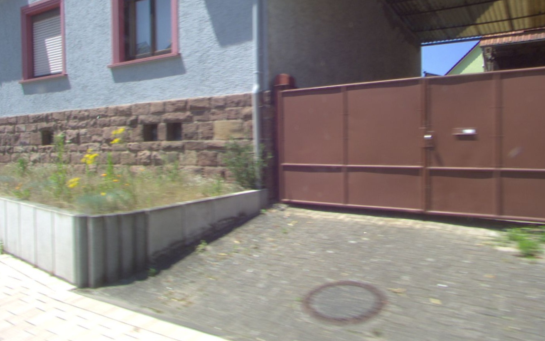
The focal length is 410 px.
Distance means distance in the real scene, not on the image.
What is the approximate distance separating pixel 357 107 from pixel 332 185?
1080 mm

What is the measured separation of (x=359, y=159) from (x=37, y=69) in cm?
863

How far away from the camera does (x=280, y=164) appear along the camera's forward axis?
6158mm

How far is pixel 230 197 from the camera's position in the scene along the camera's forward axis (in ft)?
17.8

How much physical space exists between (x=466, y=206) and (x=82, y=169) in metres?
7.53

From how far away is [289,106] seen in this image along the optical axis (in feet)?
19.5

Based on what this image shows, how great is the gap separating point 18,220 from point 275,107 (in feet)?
11.8

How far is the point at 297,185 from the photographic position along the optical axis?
597 cm

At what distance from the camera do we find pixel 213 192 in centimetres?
574

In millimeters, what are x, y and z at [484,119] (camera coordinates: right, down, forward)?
(2401, -557, 4484)

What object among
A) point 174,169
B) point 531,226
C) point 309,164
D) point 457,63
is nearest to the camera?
point 531,226

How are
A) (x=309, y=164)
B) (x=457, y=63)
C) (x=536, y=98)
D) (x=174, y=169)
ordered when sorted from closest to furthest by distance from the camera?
(x=536, y=98) → (x=309, y=164) → (x=174, y=169) → (x=457, y=63)

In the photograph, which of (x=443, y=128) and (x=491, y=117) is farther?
(x=443, y=128)

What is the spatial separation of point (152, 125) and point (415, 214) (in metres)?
5.13

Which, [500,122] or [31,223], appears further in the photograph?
[31,223]

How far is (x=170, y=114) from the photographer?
729cm

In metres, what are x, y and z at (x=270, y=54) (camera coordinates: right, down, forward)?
(-0.03, -1.69, 6.13)

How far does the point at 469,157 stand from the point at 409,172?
0.71 m

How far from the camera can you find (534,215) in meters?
4.28

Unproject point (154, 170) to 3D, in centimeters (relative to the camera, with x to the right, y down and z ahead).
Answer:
(-213, 0, 752)

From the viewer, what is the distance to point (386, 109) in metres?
5.08

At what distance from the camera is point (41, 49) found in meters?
9.98

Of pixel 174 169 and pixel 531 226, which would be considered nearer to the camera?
pixel 531 226
